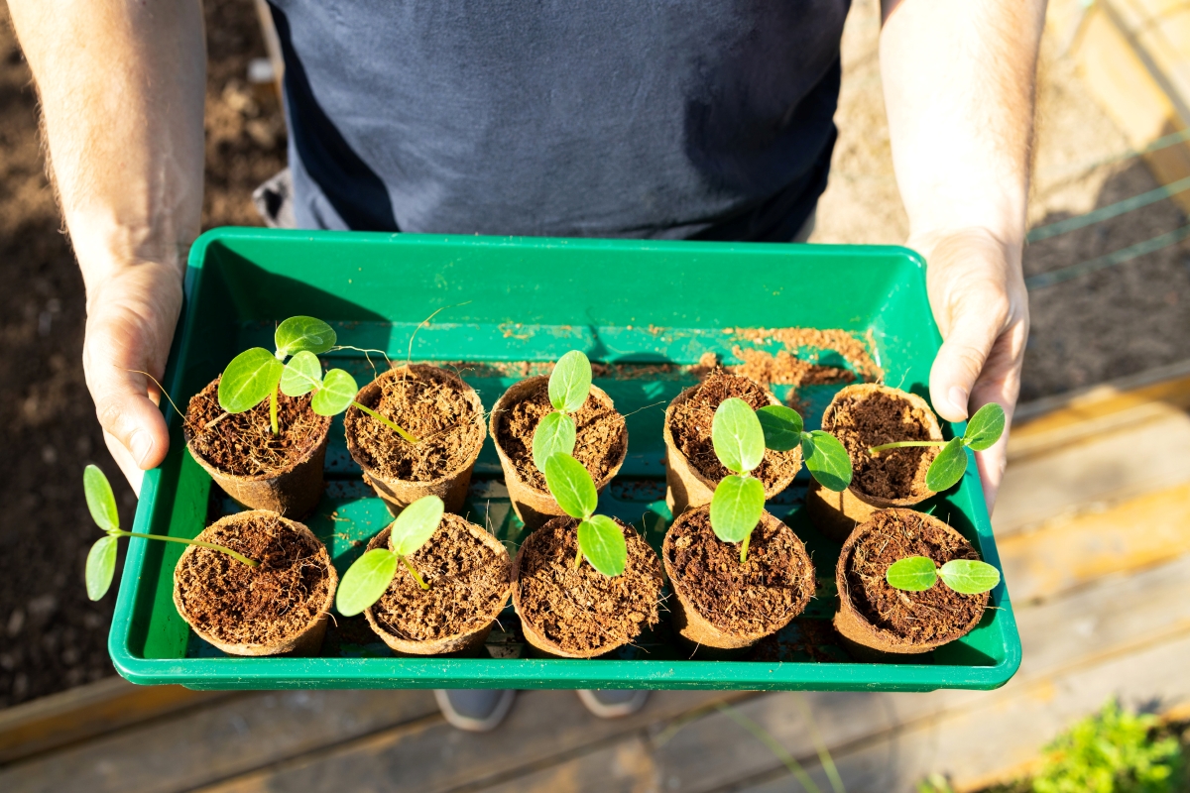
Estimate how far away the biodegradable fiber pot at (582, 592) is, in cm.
48.0
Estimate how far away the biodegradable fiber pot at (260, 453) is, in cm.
49.7
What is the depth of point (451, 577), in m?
0.477
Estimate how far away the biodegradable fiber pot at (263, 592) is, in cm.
47.3
